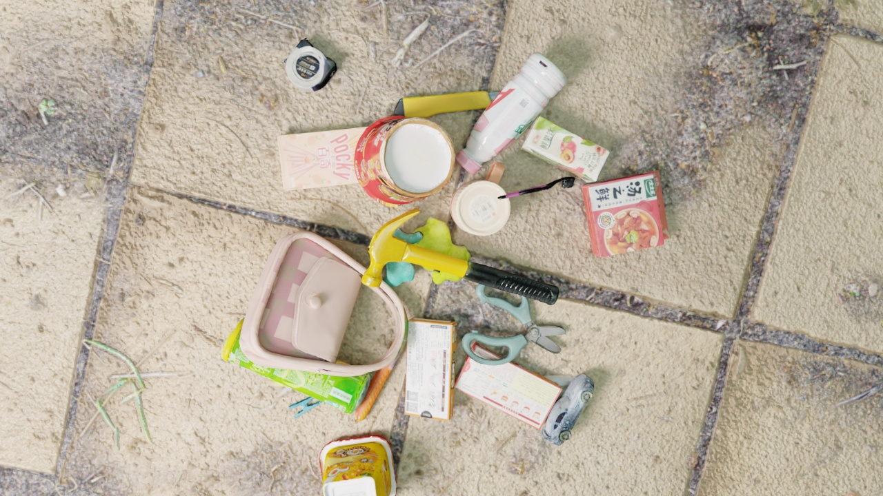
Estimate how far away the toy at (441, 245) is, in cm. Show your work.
Edges: (429, 217), (457, 281)
True size parallel to the image plane ≈ 10.7 cm
Size in pixels = √((457 - 429)² + (281 - 217)²) = 70 px
Focal length ≈ 630 px
Depth = focal length × true size / size in pixels = 630 × 10.7 / 70 = 96.3 cm
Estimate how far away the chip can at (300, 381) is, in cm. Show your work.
Edges: (228, 335), (364, 396)
True size parallel to the image plane ≈ 22.8 cm
Size in pixels = √((364 - 228)² + (396 - 335)²) = 149 px
Depth = focal length × true size / size in pixels = 630 × 22.8 / 149 = 96.4 cm
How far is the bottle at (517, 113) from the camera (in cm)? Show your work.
Edges: (554, 63), (462, 167)
True size parallel to the image plane ≈ 20.5 cm
Size in pixels = √((554 - 462)² + (167 - 63)²) = 139 px
Depth = focal length × true size / size in pixels = 630 × 20.5 / 139 = 92.9 cm
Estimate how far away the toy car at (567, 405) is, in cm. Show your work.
Edges: (587, 375), (550, 442)
True size parallel to the image plane ≈ 12.0 cm
Size in pixels = √((587 - 550)² + (442 - 375)²) = 77 px
Depth = focal length × true size / size in pixels = 630 × 12.0 / 77 = 98.2 cm
